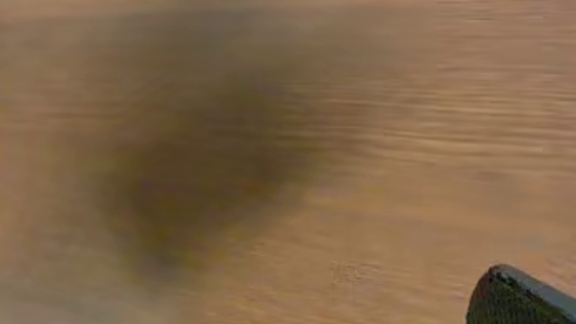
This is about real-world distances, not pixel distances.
Measured point to point, the point at (213, 201) and the point at (420, 158) are 13 centimeters apart.
In this image, the depth of the point at (97, 162) is roughly 38 centimeters.
Of the point at (75, 29) and the point at (430, 198), the lower depth value goes to the point at (430, 198).
